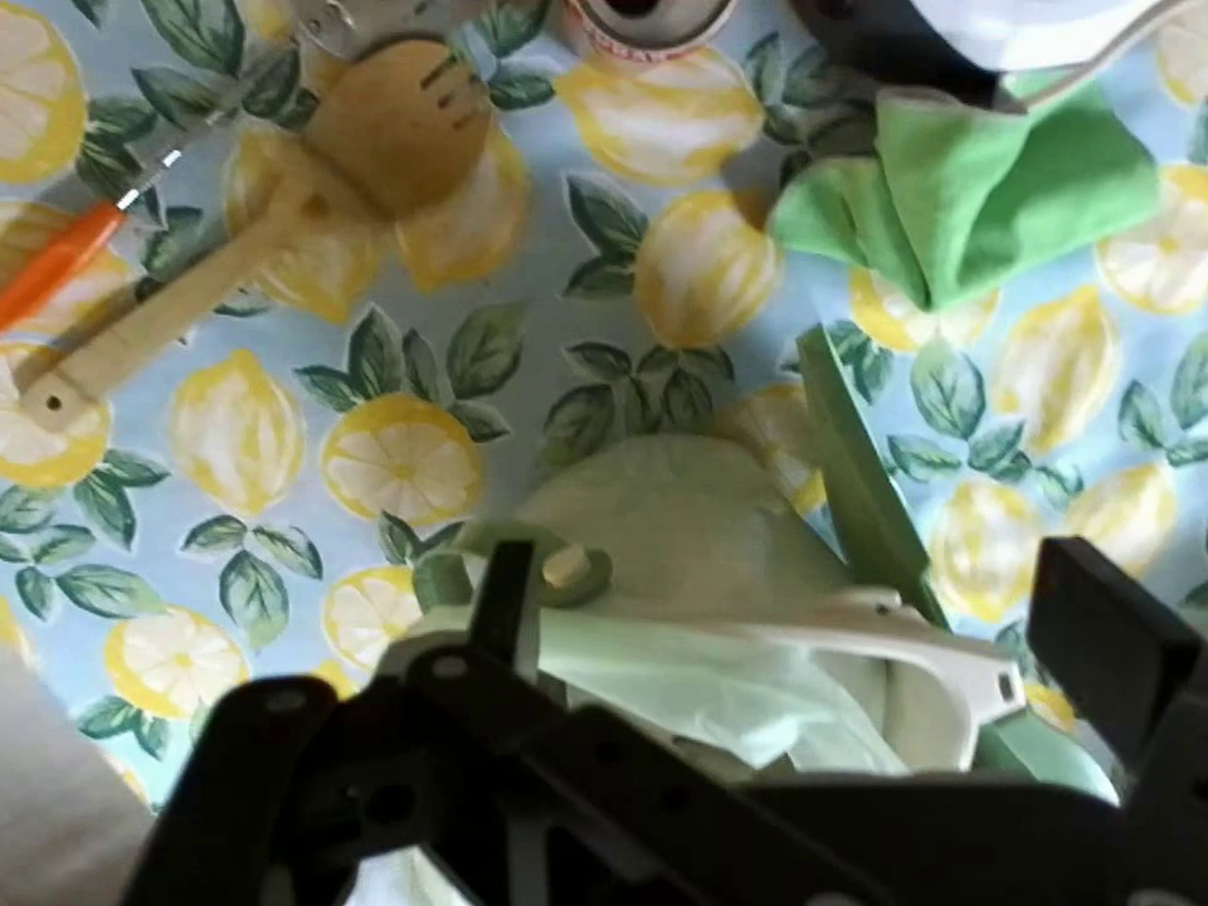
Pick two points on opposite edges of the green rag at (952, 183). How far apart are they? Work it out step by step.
True size ≈ 14.7 cm
Edge pixels: (808, 251), (1110, 110)
Size in pixels = √((1110 - 808)² + (251 - 110)²) = 333 px
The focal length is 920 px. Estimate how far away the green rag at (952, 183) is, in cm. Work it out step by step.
Distance from the camera = focal length · true size / size in pixels = 920 · 14.7 / 333 = 40.6 cm
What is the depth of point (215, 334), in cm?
45.6
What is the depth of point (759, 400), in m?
0.481
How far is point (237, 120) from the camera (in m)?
0.421
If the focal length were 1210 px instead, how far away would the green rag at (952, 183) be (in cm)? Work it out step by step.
Distance from the camera = focal length · true size / size in pixels = 1210 · 14.7 / 333 = 53.4 cm
